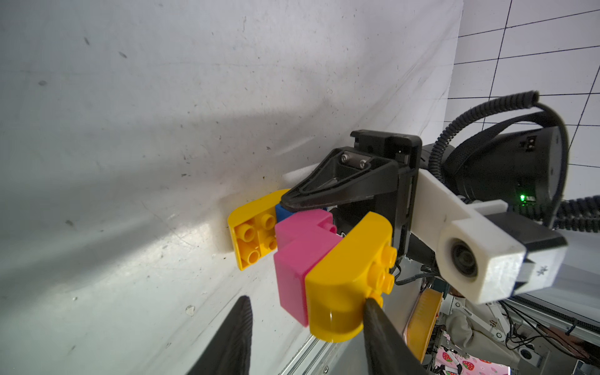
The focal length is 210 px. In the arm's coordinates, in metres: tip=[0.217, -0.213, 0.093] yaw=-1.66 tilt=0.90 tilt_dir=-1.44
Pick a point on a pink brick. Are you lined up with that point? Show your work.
Pink brick: pixel (307, 237)
Spot straight below the gripper: (310, 307)
Gap right in the picture ~ 0.018 m
Gap up in the picture ~ 0.020 m
Picture right, in the arm's axes = (cos(yaw), sin(yaw)) = (cos(-1.66), sin(-1.66)) = (-0.089, -0.996)
Picture up, in the arm's axes = (-sin(yaw), cos(yaw)) = (0.996, -0.089)
Move = gap right * picture right + gap up * picture up = 0.018 * (-0.089, -0.996) + 0.020 * (0.996, -0.089) = (0.018, -0.020) m
Goal = tip + move = (0.217, -0.213) + (0.018, -0.020) = (0.235, -0.233) m
Distance to move = sqrt(0.018**2 + (-0.020)**2) = 0.027 m
Lined up (within 0.02 m)? 0.027 >= 0.02, so no
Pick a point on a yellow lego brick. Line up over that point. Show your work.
Yellow lego brick: pixel (351, 276)
Spot straight below the gripper: (310, 307)
Gap right in the picture ~ 0.006 m
Gap up in the picture ~ 0.020 m
Picture right, in the arm's axes = (cos(yaw), sin(yaw)) = (cos(-1.66), sin(-1.66)) = (-0.089, -0.996)
Picture up, in the arm's axes = (-sin(yaw), cos(yaw)) = (0.996, -0.089)
Move = gap right * picture right + gap up * picture up = 0.006 * (-0.089, -0.996) + 0.020 * (0.996, -0.089) = (0.019, -0.008) m
Goal = tip + move = (0.217, -0.213) + (0.019, -0.008) = (0.236, -0.221) m
Distance to move = sqrt(0.019**2 + (-0.008)**2) = 0.021 m
Lined up already (within 0.02 m)? 0.021 >= 0.02, so no
